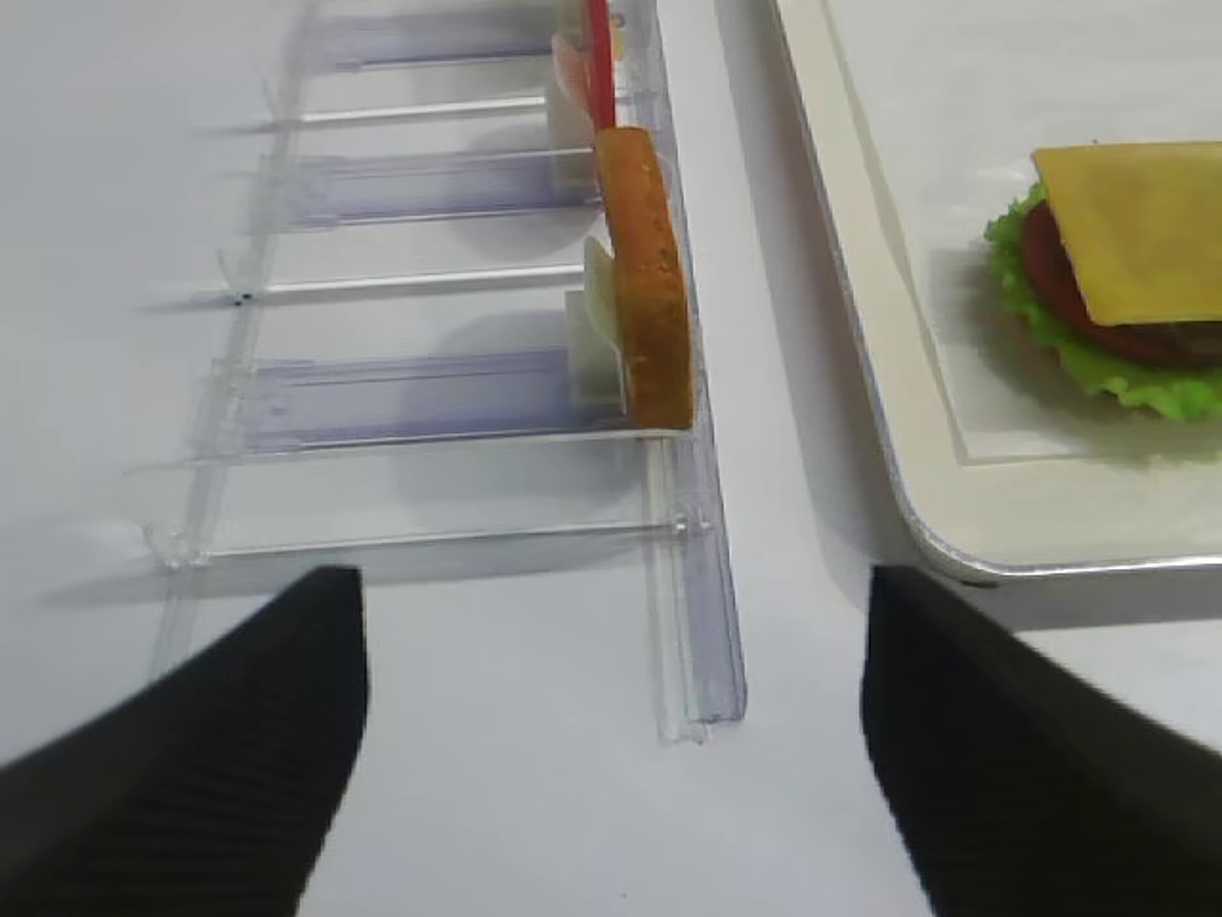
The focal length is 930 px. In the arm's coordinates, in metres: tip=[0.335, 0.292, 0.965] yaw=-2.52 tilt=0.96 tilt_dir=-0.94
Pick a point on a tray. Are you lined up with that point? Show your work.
Tray: pixel (898, 461)
Spot straight below the gripper: (630, 849)
Gap right in the image ~ 0.090 m
Gap up in the image ~ 0.112 m
Image right, in the arm's axes = (cos(yaw), sin(yaw)) = (cos(-2.52), sin(-2.52)) = (-0.813, -0.582)
Image up, in the arm's axes = (-sin(yaw), cos(yaw)) = (0.582, -0.813)
Move = gap right * image right + gap up * image up = 0.090 * (-0.813, -0.582) + 0.112 * (0.582, -0.813) = (-0.008, -0.143) m
Target = tip + move = (0.335, 0.292) + (-0.008, -0.143) = (0.327, 0.149) m
Length of the move = sqrt((-0.008)**2 + (-0.143)**2) = 0.143 m
Lined up (within 0.02 m)? 0.143 >= 0.02, so no
